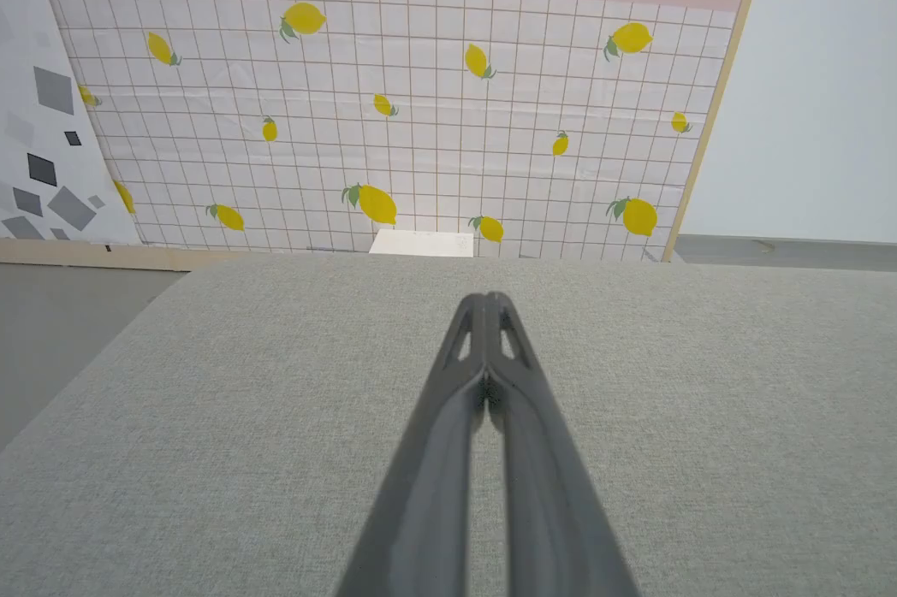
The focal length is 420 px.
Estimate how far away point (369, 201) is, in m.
0.951
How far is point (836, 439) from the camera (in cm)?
26.3
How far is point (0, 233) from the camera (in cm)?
100.1
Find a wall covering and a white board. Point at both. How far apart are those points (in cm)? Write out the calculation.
Wall covering: pixel (320, 113), depth ≈ 84.8 cm
White board: pixel (864, 147), depth ≈ 103.3 cm
Difference across the image ≈ 131.3 cm
Depth difference = 103.3 − 84.8 = 18.5 cm
Straight-line distance = √(difference across the image² + depth difference²) = √(131.3² + 18.5²) = 132.6 cm
